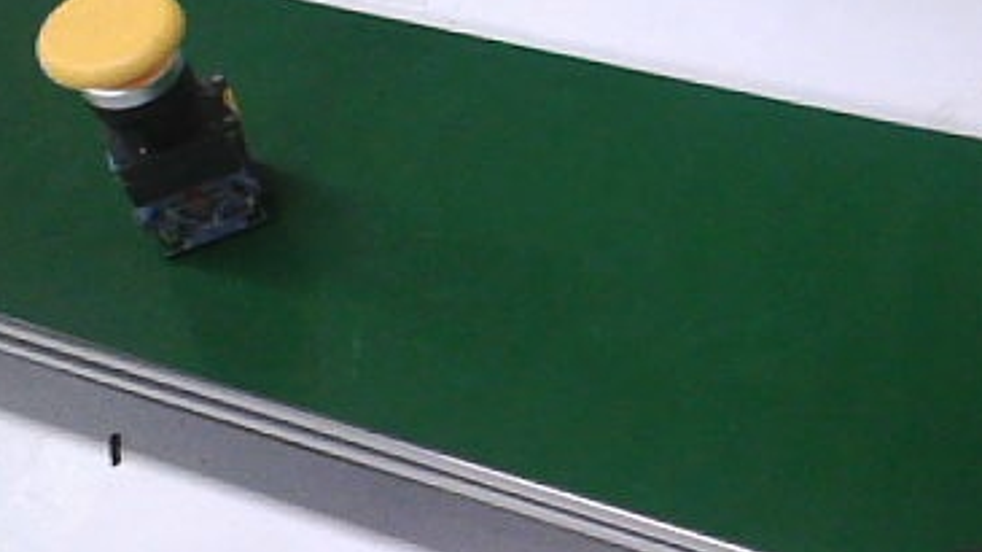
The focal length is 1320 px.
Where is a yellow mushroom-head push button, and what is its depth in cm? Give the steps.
Position in the image: (108, 41)
Opposite edges: (109, 144), (218, 76)
Apparent size = √((218 − 109)² + (144 − 76)²) = 128 px
True size ≈ 3.4 cm
Depth = focal length × true size / apparent size = 1320 × 3.4 / 128 = 35.1 cm
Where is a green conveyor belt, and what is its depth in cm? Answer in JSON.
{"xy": [856, 348], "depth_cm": 35.3}
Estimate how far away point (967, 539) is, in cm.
31.8
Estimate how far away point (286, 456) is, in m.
0.412
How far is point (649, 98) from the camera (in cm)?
41.3
